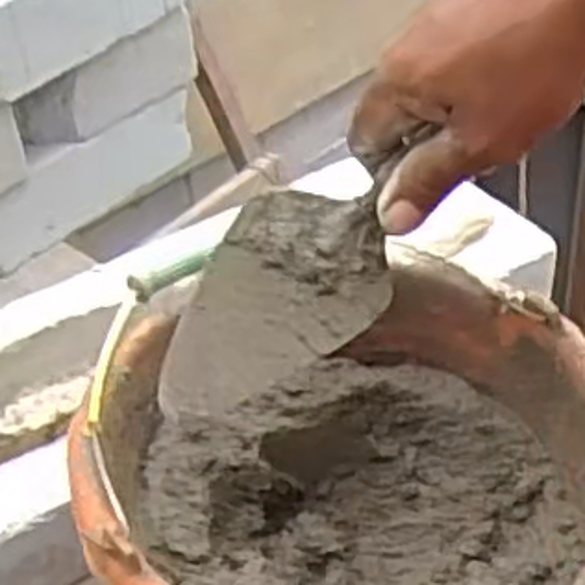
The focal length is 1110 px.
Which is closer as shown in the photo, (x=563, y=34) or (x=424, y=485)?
(x=563, y=34)

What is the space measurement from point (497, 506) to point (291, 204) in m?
0.199

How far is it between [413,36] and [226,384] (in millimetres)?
181

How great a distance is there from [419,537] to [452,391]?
0.085 metres

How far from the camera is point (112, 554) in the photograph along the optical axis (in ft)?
1.584

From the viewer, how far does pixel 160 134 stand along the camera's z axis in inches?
42.20

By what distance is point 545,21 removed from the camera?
43.8 centimetres

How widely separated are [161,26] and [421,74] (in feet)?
1.929

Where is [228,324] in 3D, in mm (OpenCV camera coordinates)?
(-30, 16, 536)

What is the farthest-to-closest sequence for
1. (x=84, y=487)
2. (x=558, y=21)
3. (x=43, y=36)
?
(x=43, y=36), (x=84, y=487), (x=558, y=21)

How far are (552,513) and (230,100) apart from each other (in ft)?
5.734

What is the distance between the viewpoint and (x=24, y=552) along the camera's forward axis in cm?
67.9

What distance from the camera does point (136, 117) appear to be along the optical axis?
1.040m

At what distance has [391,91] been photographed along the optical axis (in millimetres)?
488

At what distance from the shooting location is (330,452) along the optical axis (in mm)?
647

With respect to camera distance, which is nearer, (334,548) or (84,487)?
(84,487)

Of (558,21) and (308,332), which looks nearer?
(558,21)

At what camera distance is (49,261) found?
39.40 inches

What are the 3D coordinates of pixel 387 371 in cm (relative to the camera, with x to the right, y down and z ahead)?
(5.6, 4.6, 64.8)

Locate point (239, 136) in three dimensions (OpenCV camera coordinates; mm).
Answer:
(-101, -307, 2263)

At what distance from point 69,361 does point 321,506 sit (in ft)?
0.705

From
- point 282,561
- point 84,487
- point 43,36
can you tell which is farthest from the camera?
point 43,36

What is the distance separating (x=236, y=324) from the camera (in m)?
0.537
